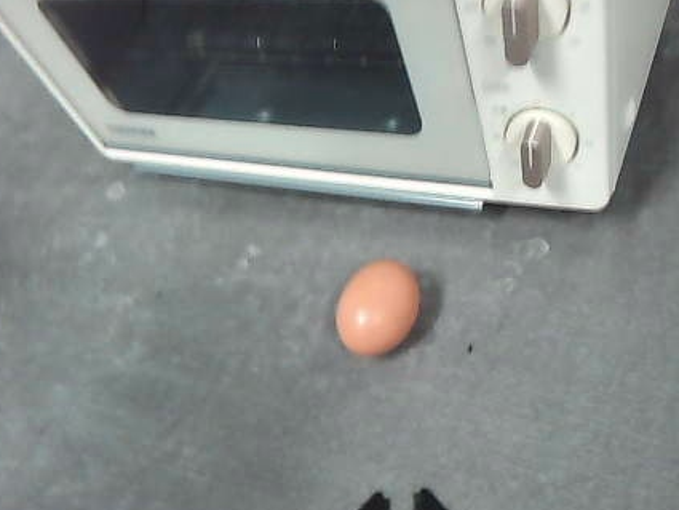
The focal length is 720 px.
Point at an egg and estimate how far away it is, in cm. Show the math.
Position in the image: (379, 301)
Endpoints: (377, 261), (377, 354)
Size in pixels = 354 - 261 = 93 px
Actual size ≈ 5.3 cm
Distance from the camera = focal length × actual size / size in pixels = 720 × 5.3 / 93 = 41.0 cm
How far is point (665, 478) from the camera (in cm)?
33.5
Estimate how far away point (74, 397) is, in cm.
44.8
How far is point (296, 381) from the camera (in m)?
0.415
